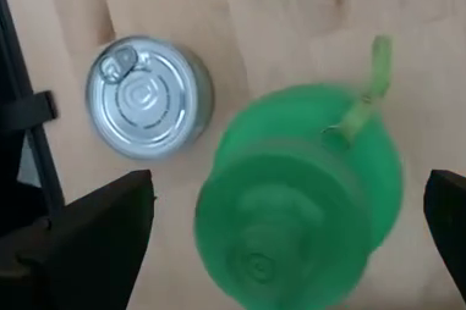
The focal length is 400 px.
How far is the tin can laterally from where the fingertips are? Roughly is fine.

Seen from the wrist camera, the tin can is offset from the fingertips by 8 centimetres to the left.

In the approach direction, what's the distance between the fingertips and the tin can? Roughly is fine.

The tin can lies ahead of the gripper tips, along the gripper axis, by 15 centimetres.

